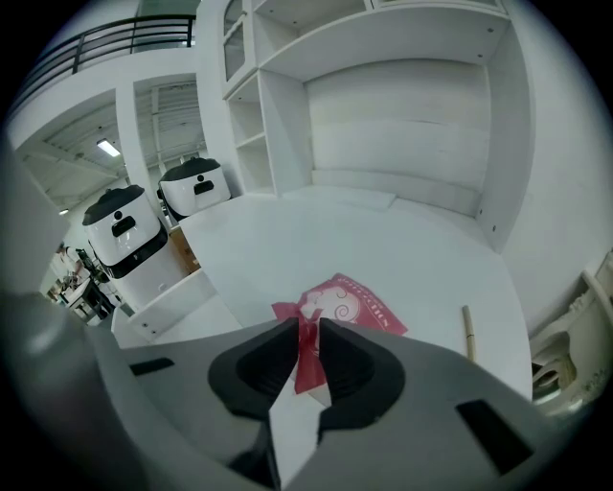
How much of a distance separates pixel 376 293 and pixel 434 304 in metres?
0.074

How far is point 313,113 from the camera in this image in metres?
0.513

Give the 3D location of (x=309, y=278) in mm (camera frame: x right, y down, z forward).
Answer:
(2, 43, 195)

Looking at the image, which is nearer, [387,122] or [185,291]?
[185,291]

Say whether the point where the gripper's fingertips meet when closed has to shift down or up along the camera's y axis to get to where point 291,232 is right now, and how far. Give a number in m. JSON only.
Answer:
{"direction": "up", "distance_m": 0.084}

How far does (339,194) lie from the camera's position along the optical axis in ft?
1.653

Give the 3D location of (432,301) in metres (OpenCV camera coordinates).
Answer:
(0.151, 0.066, 0.138)

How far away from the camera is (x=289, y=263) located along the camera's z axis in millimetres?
225

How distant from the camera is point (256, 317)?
0.490ft

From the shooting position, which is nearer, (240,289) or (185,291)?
(240,289)

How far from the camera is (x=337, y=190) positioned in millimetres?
548

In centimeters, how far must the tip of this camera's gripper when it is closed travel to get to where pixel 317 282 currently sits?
8.4

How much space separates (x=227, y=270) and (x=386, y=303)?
236 mm

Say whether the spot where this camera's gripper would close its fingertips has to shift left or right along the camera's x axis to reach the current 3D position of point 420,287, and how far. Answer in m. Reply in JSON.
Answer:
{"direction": "right", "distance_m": 0.155}

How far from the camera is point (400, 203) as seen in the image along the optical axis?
0.410 meters

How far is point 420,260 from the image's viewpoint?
0.649ft

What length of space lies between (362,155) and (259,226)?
1.560 ft

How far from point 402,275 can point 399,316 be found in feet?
0.221

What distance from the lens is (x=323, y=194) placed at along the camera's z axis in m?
0.527

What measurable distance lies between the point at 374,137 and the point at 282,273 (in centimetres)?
56.6

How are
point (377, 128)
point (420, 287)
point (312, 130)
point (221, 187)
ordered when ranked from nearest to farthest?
point (420, 287)
point (377, 128)
point (312, 130)
point (221, 187)

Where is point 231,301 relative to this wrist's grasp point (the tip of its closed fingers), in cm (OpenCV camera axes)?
(-9.3, 1.8, 6.3)

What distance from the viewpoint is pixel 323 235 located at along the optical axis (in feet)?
0.934

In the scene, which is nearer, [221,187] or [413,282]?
[413,282]

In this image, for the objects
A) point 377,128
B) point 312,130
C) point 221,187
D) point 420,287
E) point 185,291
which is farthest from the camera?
point 221,187

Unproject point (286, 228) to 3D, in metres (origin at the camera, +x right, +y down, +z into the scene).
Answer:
(-0.049, -0.042, 0.326)

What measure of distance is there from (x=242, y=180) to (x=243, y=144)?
0.612ft
